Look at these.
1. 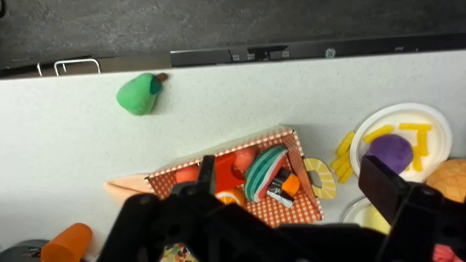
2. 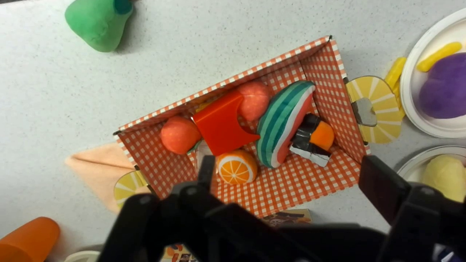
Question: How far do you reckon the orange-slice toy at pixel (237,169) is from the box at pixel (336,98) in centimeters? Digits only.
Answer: 16.4

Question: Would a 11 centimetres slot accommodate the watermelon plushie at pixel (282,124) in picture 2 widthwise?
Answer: Yes.

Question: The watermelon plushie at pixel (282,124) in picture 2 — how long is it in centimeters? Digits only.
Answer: 12.7

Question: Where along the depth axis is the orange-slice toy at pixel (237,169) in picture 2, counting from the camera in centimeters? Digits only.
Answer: 38.4

